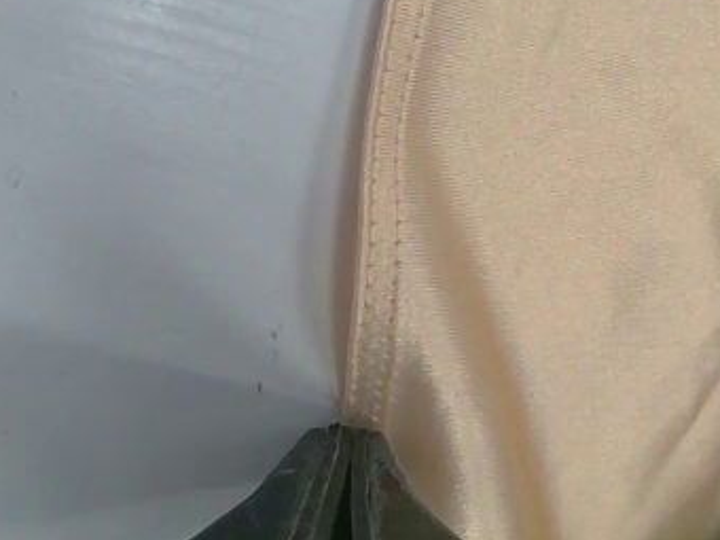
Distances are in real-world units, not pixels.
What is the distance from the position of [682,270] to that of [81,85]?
11.9 centimetres

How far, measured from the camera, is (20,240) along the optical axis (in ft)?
0.39

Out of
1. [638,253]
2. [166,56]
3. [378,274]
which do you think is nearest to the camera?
[166,56]

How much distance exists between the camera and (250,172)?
128 mm

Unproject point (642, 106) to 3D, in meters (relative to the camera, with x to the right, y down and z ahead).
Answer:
(0.051, -0.029, 0.151)

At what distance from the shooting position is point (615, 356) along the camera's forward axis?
0.552 ft

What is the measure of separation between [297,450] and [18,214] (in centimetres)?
5.2

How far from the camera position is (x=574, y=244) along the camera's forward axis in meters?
0.16

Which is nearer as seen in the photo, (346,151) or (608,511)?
(346,151)

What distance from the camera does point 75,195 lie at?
0.393 feet

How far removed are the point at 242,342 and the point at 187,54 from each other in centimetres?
4.5

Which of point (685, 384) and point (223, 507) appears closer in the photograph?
point (223, 507)

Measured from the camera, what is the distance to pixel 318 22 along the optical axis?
0.12m

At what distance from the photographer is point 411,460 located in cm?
15.6

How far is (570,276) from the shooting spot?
0.16 meters

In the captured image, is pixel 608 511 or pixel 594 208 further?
pixel 608 511

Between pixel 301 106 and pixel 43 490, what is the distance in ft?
0.24

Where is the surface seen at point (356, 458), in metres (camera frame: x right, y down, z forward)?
(0.000, 0.028, 0.120)

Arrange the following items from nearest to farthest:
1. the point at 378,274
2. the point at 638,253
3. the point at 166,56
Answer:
the point at 166,56 < the point at 378,274 < the point at 638,253

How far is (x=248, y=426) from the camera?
141mm

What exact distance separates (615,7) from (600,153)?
0.97 inches

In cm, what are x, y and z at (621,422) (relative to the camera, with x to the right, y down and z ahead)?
(5.6, 3.3, 17.4)

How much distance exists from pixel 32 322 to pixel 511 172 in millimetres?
82
